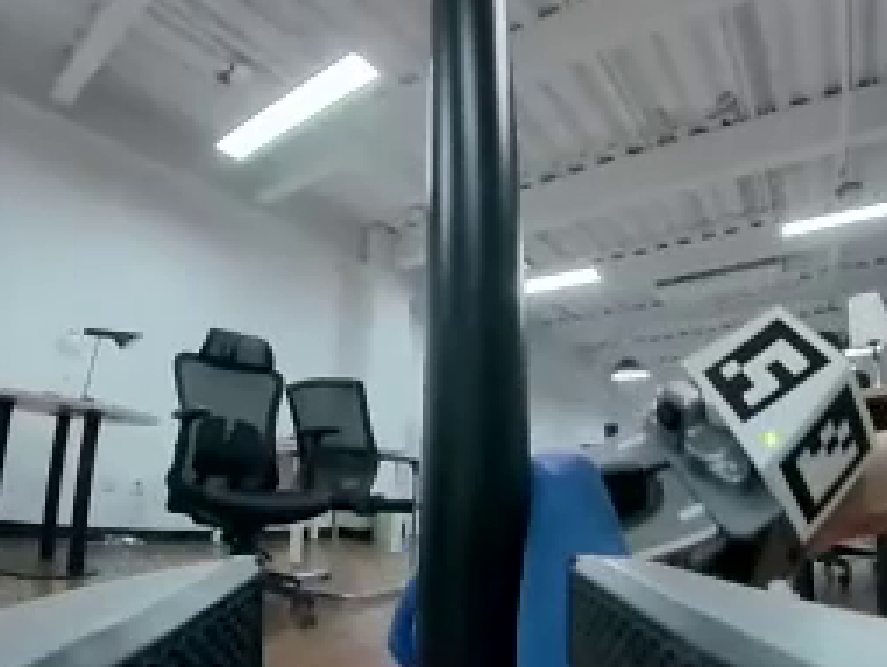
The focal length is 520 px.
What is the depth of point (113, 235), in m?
3.104
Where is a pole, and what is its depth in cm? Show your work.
Pixel: (473, 270)
Edge pixels: (426, 444), (530, 446)
Apparent size = sqrt((530 - 426)**2 + (446 - 444)**2) = 104 px
Real size ~ 4.6 cm
Depth = focal length * real size / apparent size = 520 * 4.6 / 104 = 23.0 cm
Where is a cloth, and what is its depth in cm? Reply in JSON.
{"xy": [574, 525], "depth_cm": 21.7}
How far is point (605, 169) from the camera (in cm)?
381.9
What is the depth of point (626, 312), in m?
5.597
